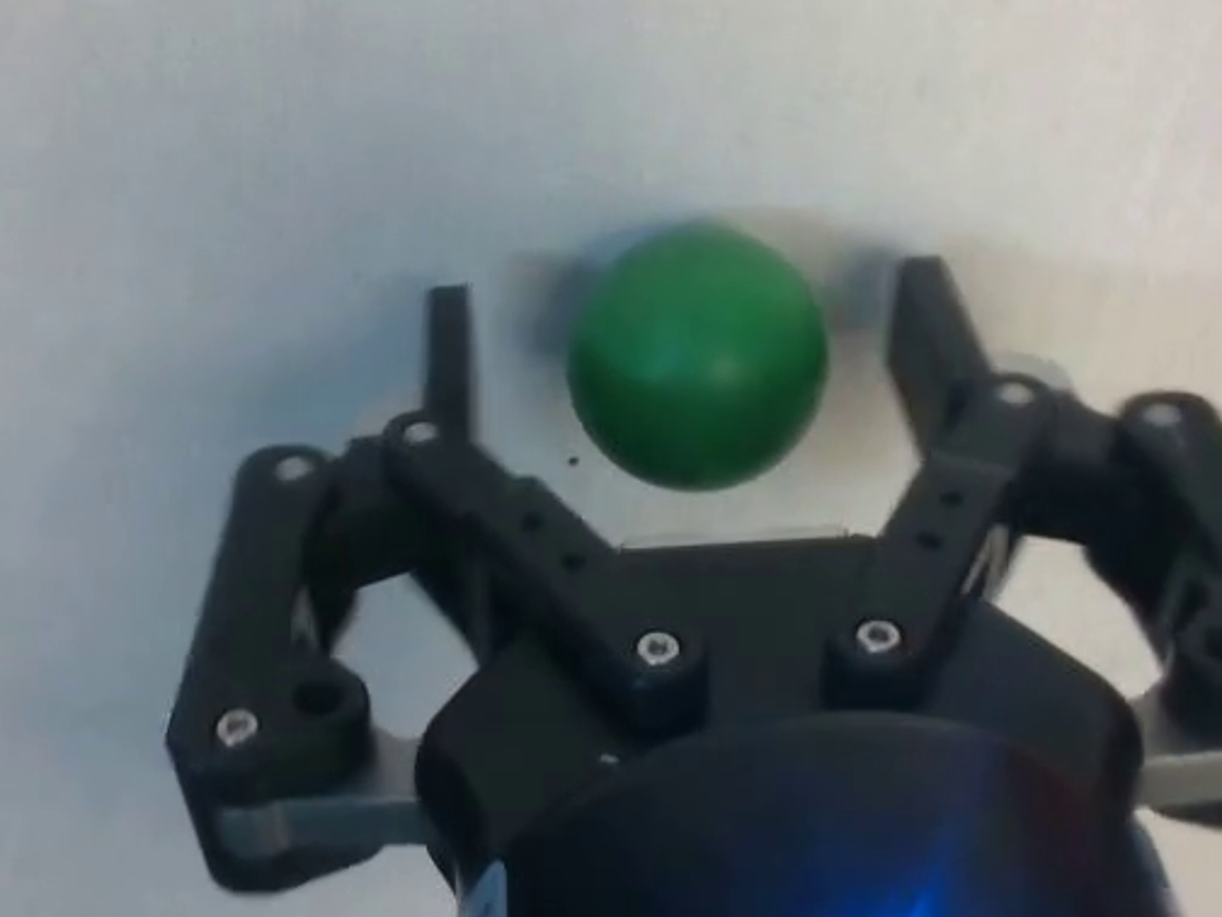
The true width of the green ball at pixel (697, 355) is 4.2 cm.
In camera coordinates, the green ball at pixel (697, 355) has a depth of 23.0 cm.
